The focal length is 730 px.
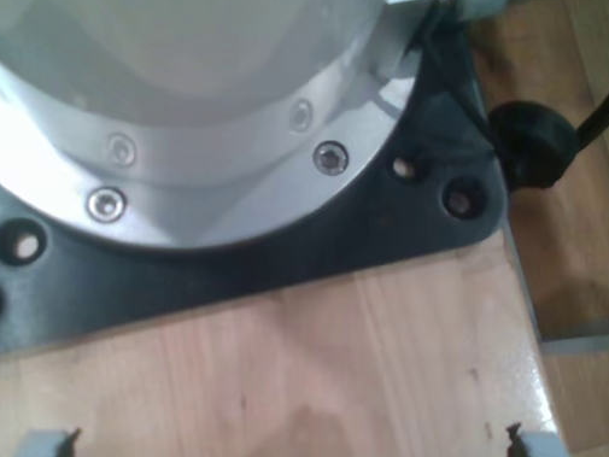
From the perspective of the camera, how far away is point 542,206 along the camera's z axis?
960mm

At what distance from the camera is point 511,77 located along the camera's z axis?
102.6cm

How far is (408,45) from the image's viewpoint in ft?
0.48

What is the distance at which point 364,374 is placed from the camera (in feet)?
0.63

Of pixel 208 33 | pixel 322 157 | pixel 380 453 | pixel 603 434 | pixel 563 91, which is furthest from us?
pixel 563 91

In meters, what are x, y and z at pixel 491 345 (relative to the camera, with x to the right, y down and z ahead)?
(0.050, 0.031, 0.197)

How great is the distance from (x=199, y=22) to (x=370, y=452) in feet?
0.45

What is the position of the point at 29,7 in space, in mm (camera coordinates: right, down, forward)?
(-27, -22, 75)

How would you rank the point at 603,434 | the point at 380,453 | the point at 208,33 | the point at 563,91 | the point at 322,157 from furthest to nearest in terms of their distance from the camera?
1. the point at 563,91
2. the point at 603,434
3. the point at 380,453
4. the point at 322,157
5. the point at 208,33

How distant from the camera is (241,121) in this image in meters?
0.11

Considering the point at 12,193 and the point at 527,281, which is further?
the point at 527,281

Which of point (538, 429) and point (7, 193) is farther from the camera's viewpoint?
point (538, 429)

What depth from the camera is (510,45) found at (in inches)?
40.65

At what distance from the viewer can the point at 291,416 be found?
0.19 metres

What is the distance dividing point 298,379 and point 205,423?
0.085ft

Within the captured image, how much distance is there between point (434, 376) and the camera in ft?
0.64

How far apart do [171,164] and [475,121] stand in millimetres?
107

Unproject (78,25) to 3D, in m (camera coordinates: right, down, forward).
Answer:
(-0.023, -0.021, 0.077)

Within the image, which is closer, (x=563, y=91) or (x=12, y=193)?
(x=12, y=193)

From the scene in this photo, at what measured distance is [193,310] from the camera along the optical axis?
0.19 meters

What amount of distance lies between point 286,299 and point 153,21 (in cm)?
12.3

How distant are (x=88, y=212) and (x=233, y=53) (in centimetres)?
9.0
